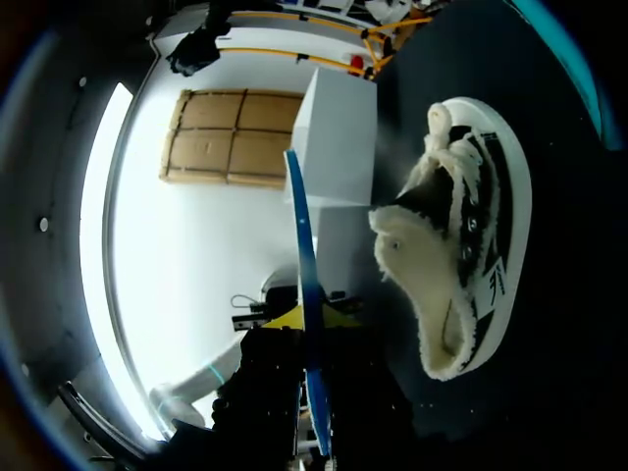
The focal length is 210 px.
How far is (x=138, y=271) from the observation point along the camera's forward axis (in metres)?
1.33

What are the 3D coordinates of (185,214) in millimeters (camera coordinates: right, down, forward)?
(-1017, -146, 1429)

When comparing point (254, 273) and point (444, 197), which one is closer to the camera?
point (444, 197)

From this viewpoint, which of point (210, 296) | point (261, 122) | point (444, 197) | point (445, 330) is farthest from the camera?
point (210, 296)

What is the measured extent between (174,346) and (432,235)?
2.18 m

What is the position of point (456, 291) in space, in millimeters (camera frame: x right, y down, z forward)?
(77, 32, 90)

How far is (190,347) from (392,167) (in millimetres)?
2060

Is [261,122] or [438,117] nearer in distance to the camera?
[438,117]

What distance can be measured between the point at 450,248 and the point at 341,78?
1.411 ft

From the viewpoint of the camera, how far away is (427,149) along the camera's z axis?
13.5 centimetres

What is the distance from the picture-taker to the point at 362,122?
0.37 metres

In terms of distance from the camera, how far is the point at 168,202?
54.61 inches

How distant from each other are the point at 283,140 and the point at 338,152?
3.874ft

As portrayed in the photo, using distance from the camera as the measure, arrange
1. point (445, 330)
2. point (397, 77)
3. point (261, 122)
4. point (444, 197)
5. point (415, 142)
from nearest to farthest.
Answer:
point (444, 197) < point (445, 330) < point (415, 142) < point (397, 77) < point (261, 122)

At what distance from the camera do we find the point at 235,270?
153.4 centimetres

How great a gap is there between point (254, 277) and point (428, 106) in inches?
62.01

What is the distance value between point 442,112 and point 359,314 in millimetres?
372

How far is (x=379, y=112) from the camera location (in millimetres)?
370

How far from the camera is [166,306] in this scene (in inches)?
55.18

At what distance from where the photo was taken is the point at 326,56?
5.165 ft

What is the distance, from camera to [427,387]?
0.569 feet

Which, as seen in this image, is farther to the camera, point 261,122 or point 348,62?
point 348,62

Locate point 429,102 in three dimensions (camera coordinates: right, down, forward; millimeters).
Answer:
(165, -187, 222)
